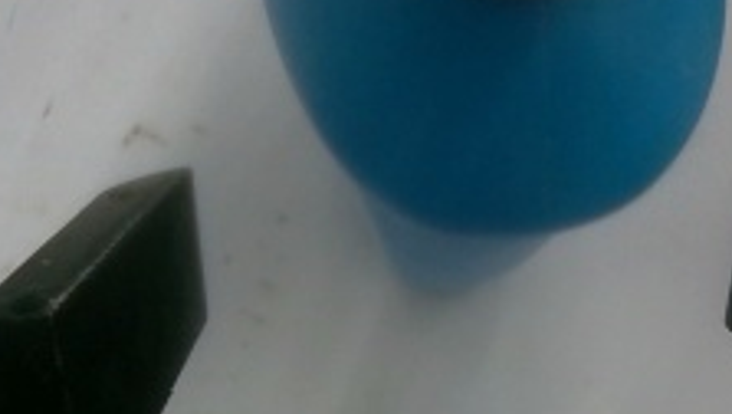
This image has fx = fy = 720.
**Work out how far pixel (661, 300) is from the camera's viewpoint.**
227 mm.

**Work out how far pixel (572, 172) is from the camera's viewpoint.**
109 mm.

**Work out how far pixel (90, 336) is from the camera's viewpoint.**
75 mm.

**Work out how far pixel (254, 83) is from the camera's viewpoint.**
242 mm.

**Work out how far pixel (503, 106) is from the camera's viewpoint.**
103 mm.

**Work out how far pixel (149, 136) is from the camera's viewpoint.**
241 mm.

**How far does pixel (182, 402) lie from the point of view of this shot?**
230 mm.

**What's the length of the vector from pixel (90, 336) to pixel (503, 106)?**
63 mm.

